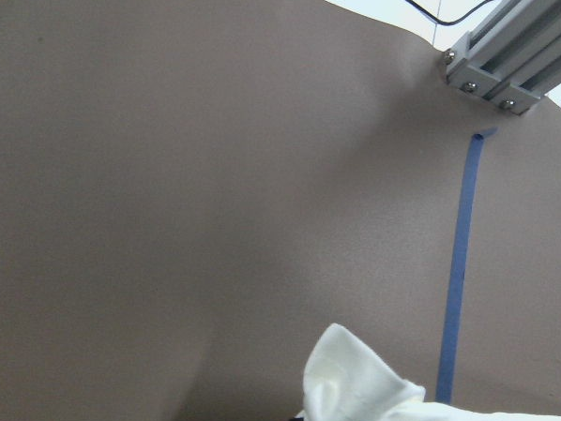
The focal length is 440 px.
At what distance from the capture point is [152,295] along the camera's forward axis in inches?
8.51

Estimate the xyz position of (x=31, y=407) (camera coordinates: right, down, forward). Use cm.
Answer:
(-10.7, 8.5, 18.8)

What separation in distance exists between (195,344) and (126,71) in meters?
0.158

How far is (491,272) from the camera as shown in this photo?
27.4 cm

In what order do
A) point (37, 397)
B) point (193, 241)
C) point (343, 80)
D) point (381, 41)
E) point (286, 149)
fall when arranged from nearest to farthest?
point (37, 397) < point (193, 241) < point (286, 149) < point (343, 80) < point (381, 41)

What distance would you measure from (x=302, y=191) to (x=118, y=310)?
11.8 cm

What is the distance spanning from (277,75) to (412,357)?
18.8 cm

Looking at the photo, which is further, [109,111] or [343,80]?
[343,80]

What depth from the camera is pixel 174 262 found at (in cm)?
22.5

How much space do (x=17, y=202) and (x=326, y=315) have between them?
0.167 meters

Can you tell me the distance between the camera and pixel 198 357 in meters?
0.212

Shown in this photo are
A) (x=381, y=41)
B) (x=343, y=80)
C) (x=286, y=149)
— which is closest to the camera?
(x=286, y=149)

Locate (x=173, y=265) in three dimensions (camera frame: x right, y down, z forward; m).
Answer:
(-0.055, 0.028, 0.224)

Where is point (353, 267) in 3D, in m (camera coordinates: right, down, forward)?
(0.042, 0.033, 0.249)

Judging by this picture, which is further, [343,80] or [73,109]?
[343,80]

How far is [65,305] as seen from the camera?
8.06 inches

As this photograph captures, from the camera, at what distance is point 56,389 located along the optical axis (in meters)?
0.193

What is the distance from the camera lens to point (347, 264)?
0.818 feet

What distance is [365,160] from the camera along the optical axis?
276mm

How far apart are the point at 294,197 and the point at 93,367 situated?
0.440ft

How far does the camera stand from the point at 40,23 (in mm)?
248

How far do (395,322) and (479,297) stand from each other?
2.42 inches
